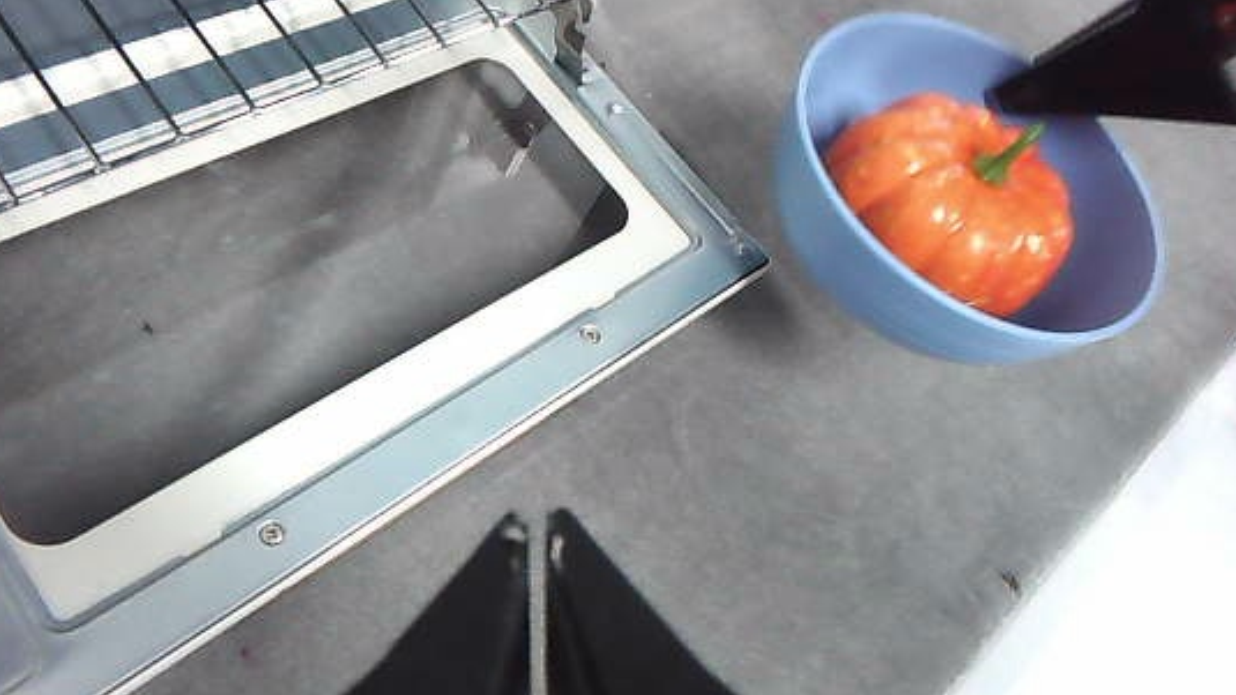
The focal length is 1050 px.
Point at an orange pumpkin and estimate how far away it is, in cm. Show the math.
Pixel: (950, 199)
Endpoints: (876, 111), (1056, 271)
Span in pixels = √((1056 - 876)² + (271 - 111)²) = 241 px
Real span ≈ 8.3 cm
Distance = focal length × real span / span in pixels = 1050 × 8.3 / 241 = 36.2 cm
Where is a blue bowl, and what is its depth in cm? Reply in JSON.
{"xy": [1112, 280], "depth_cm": 36.4}
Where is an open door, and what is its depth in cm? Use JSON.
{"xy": [363, 407], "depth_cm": 30.9}
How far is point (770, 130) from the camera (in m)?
0.49
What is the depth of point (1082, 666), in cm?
38.7
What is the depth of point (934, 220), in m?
0.36
